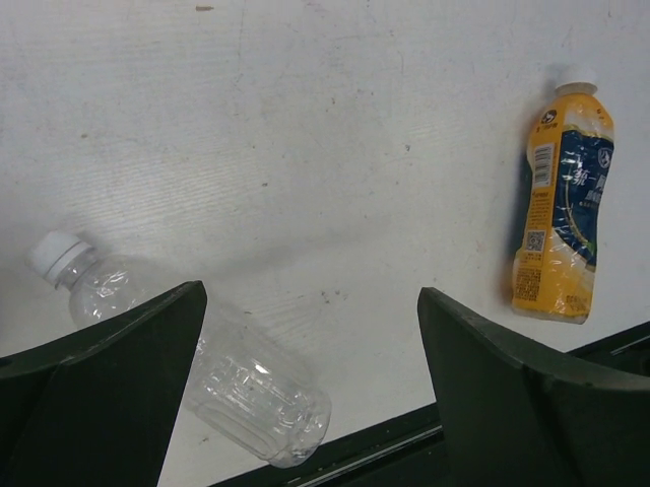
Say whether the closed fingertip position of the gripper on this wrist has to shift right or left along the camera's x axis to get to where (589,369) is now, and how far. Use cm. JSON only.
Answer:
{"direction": "right", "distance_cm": 5.6}

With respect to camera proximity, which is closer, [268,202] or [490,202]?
[268,202]

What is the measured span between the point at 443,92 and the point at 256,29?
0.160 meters

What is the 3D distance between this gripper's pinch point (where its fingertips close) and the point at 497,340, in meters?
0.073

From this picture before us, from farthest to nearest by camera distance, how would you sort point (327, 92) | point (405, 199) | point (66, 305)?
point (405, 199), point (327, 92), point (66, 305)

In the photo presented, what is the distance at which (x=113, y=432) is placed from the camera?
0.290 feet

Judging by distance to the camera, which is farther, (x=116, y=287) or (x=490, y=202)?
(x=490, y=202)

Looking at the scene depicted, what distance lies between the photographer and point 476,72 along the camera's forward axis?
0.344m

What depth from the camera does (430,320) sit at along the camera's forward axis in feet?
0.446

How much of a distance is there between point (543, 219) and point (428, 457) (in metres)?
0.224

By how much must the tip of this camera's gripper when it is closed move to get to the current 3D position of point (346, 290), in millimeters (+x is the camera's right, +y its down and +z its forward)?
(24, 17, 171)

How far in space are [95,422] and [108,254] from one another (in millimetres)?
218

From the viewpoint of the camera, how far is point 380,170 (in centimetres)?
32.4

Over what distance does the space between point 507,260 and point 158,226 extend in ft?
0.968

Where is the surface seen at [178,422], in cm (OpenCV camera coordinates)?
(-10.6, 12.8, 29.0)

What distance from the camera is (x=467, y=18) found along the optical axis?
0.339m

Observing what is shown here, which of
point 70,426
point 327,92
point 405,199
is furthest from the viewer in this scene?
point 405,199

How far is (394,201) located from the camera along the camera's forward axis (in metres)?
0.328

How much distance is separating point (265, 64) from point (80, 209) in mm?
166

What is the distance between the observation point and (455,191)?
1.126 ft

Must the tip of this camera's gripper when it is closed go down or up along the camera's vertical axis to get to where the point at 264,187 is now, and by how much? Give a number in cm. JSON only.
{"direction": "up", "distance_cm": 6.3}

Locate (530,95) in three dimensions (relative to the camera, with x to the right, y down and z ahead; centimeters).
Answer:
(18.9, -13.9, 36.0)

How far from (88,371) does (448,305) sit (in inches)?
3.69

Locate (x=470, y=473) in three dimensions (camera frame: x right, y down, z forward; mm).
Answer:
(37, 56, 98)

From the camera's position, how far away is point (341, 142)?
31.4 centimetres

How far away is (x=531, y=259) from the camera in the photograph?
319mm
